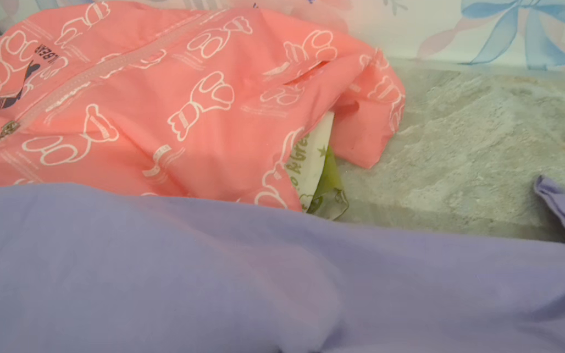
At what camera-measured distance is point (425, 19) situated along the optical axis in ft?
1.388

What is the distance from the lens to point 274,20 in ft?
1.272

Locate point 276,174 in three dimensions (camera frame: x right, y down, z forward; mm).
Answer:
(-4, -2, 264)

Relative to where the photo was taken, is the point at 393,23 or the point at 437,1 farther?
the point at 393,23

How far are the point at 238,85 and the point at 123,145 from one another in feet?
0.332

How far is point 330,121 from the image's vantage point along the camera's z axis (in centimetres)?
33.7

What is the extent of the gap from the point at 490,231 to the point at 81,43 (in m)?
0.412

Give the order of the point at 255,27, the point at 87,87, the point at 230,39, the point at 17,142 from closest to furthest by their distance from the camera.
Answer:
1. the point at 17,142
2. the point at 87,87
3. the point at 230,39
4. the point at 255,27

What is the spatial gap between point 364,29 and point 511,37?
6.87 inches

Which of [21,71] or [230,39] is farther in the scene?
[21,71]

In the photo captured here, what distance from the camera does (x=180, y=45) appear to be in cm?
35.4

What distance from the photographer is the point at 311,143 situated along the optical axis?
0.331 metres

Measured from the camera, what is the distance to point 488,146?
37.7 cm

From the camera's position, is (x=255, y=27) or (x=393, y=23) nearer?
(x=255, y=27)

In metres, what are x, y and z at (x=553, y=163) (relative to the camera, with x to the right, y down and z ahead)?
(0.274, -0.013, 0.364)

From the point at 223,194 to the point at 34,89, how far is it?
8.02 inches

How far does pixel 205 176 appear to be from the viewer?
26.7 centimetres

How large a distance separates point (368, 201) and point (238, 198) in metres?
0.147

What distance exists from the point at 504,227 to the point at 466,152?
0.081 meters

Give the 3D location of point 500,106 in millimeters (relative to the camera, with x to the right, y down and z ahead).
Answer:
(244, -73, 401)

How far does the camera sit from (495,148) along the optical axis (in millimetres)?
376

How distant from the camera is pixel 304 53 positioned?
0.385m

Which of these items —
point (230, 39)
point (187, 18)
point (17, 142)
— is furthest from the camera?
point (187, 18)
